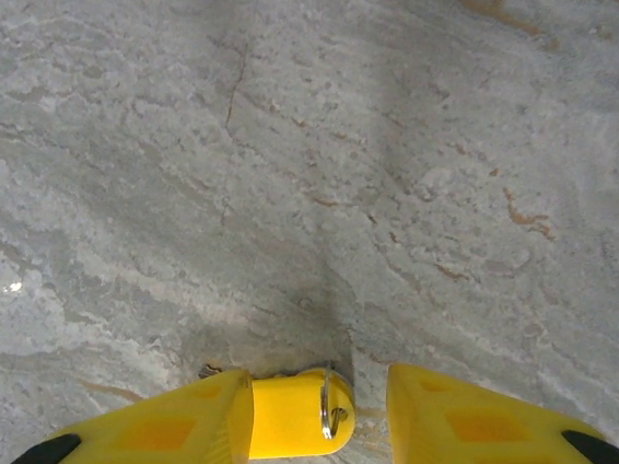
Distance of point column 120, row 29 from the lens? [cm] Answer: It's 11.3cm away.
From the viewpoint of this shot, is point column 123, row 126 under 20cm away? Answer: Yep.
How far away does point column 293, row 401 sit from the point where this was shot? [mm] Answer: 108mm or so.
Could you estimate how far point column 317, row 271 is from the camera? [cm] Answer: The camera is 10.9cm from point column 317, row 271.
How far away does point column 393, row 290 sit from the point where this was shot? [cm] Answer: I'd estimate 10.6cm.
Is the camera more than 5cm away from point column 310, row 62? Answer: Yep.
